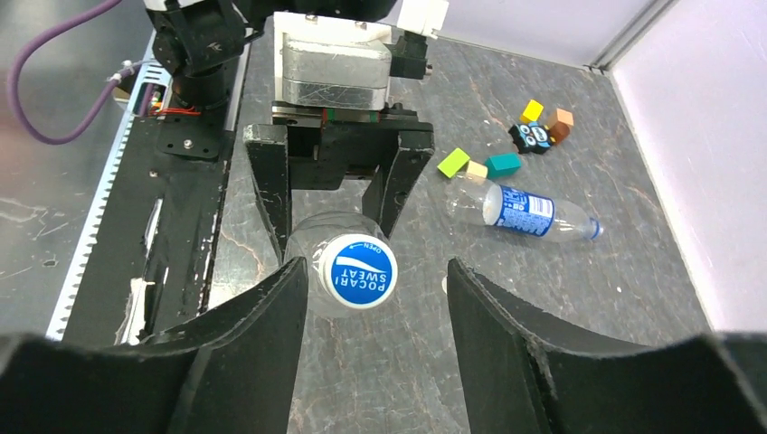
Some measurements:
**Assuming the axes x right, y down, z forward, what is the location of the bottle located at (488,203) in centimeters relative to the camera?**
[14.2, -1.9, 51.8]

